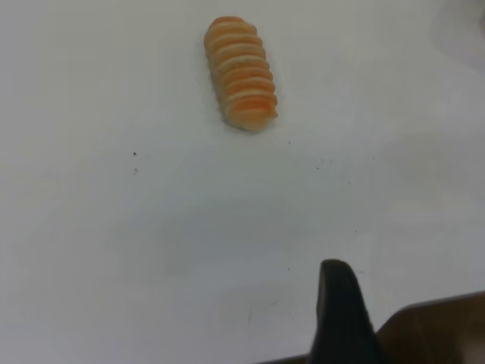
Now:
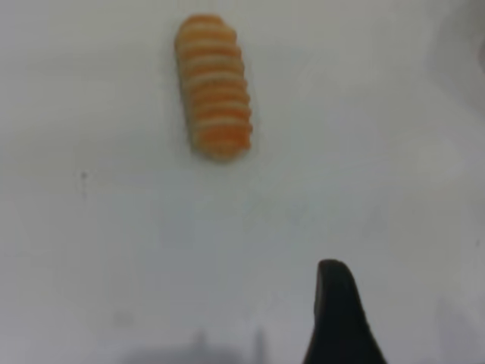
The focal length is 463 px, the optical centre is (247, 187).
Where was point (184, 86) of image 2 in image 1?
[215, 73]
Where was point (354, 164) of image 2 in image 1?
[371, 125]
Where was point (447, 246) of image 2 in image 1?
[467, 183]
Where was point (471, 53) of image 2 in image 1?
[467, 27]
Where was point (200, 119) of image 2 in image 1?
[230, 94]
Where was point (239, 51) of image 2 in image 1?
[260, 40]
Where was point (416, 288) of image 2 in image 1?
[442, 220]
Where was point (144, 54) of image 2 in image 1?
[180, 61]
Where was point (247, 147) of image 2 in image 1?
[274, 116]
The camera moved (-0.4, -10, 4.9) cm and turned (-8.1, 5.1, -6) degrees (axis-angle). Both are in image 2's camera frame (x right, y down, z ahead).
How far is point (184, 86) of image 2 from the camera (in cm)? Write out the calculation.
In image 1: (215, 73)
Lens distortion: small
With the camera's turn undone = (215, 73) rotated by (8.1, -5.1, 6) degrees = (187, -6)
Shift in y = -6 − 86 = -92 px
Pixels from centre = -6 − 187 = -193 px
Depth = (focal length × move down − pixels from centre × move ahead) ÷ shift = (463 × (-10) − (-193) × 4.9) ÷ (-92) = (-4630 − (-945.7)) ÷ (-92) = -3684.3 ÷ (-92) = 40.0 cm
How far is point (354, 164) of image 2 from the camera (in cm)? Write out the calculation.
In image 1: (371, 125)
Lens distortion: small
With the camera's turn undone = (371, 125) rotated by (8.1, -5.1, 6) degrees = (340, 70)
Shift in y = 70 − 164 = -94 px
Pixels from centre = 70 − 187 = -117 px
Depth = (focal length × move down − pixels from centre × move ahead) ÷ shift = (463 × (-10) − (-117) × 4.9) ÷ (-94) = (-4630 − (-573.3)) ÷ (-94) = -4056.7 ÷ (-94) = 43.2 cm
